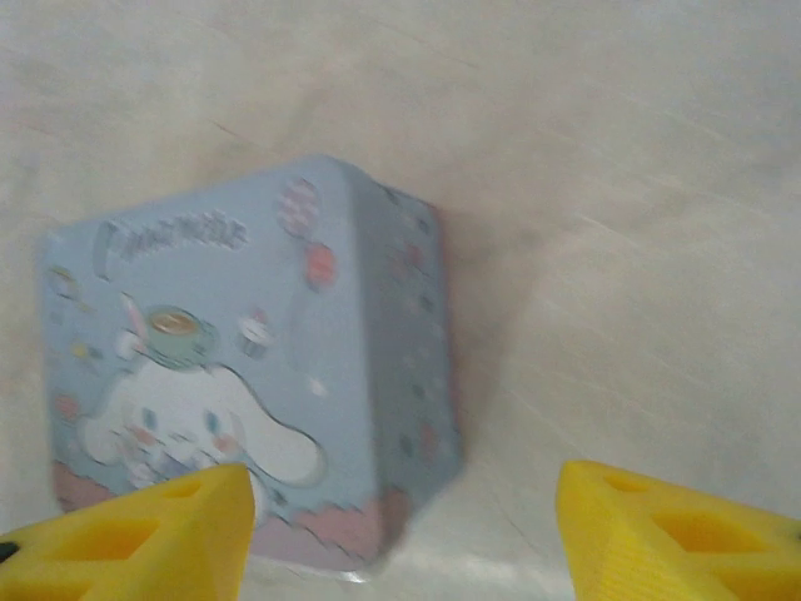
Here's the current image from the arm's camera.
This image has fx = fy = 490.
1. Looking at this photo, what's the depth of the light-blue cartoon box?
6.4 inches.
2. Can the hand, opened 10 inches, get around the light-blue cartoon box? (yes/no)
Yes.
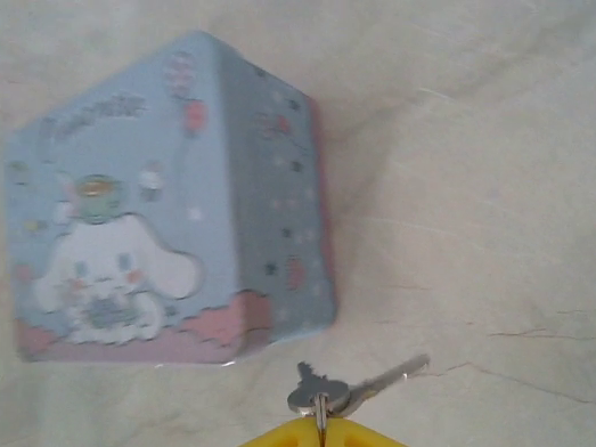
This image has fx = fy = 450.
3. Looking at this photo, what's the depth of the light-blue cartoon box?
7.2 inches.
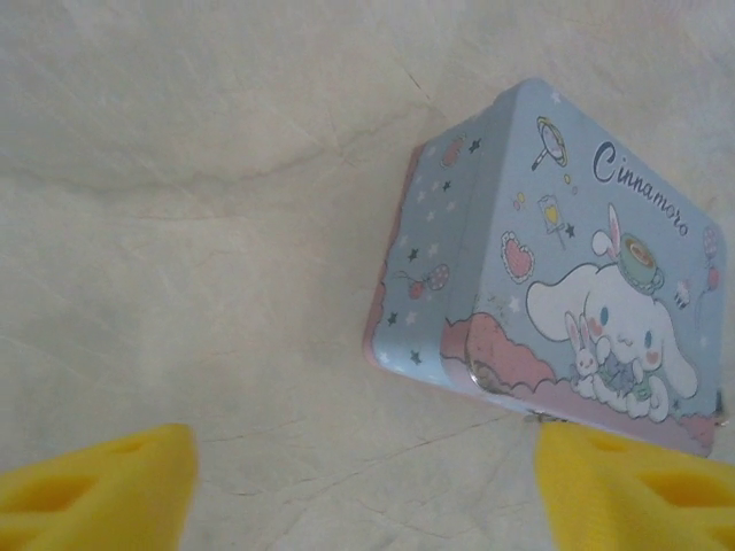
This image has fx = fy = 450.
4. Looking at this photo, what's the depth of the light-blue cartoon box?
6.9 inches.
